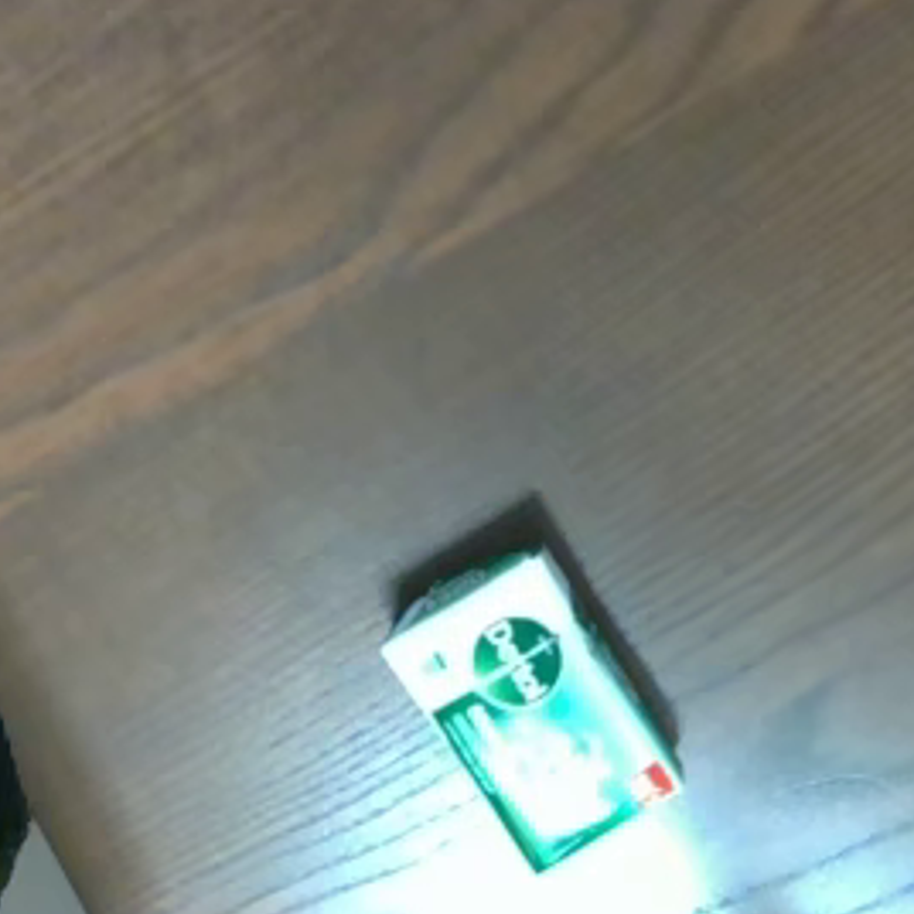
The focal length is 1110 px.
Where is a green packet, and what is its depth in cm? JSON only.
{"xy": [499, 659], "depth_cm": 32.7}
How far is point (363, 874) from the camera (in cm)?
36.3
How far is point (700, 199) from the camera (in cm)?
34.5
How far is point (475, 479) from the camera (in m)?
0.35
